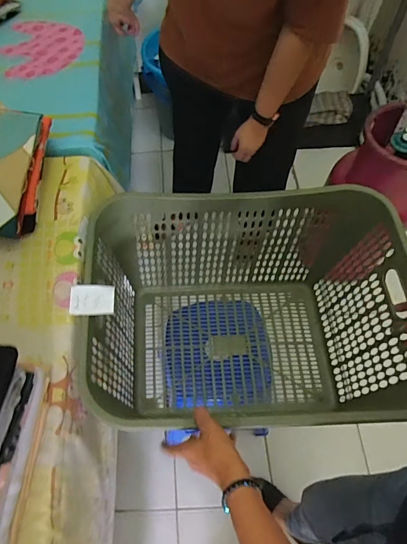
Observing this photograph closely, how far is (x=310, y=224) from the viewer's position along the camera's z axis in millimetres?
814

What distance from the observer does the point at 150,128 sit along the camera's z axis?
178.2 cm

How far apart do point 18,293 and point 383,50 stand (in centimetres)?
182.9

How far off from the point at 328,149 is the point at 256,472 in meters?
1.434

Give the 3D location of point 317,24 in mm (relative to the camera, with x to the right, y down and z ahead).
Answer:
(209, -460, 755)

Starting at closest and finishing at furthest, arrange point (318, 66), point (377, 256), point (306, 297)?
point (377, 256)
point (318, 66)
point (306, 297)

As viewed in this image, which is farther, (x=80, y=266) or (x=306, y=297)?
(x=306, y=297)

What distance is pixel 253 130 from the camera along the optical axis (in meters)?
0.973

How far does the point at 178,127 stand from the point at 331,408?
1.042 meters

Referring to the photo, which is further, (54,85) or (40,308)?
(54,85)

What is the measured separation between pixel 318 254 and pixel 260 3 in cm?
50.5

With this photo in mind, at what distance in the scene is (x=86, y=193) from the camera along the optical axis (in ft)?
2.264

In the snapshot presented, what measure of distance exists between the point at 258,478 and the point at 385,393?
642mm

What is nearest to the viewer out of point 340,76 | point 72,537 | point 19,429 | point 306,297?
point 19,429

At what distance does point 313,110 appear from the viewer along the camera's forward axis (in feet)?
5.399

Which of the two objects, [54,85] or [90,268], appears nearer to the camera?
[90,268]

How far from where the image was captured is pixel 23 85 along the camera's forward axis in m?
0.847

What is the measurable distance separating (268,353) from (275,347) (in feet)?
0.074

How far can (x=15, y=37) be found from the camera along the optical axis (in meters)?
0.952

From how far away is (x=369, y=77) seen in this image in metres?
1.706

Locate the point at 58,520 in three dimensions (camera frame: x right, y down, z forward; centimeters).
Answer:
(-18.9, 32.3, 45.4)

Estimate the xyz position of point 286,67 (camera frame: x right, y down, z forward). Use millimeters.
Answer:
(174, -435, 851)

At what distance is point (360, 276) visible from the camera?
2.608 ft
